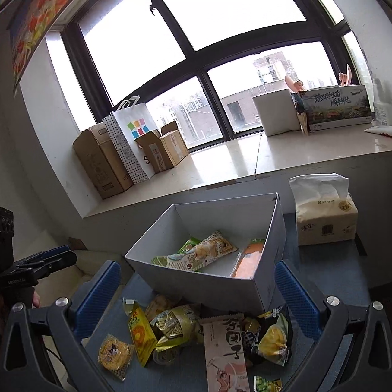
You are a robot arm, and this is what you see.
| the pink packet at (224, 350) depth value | 192 mm |
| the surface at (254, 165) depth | 503 mm |
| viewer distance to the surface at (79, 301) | 62 mm |
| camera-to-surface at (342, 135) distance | 447 mm |
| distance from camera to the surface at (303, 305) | 66 mm |
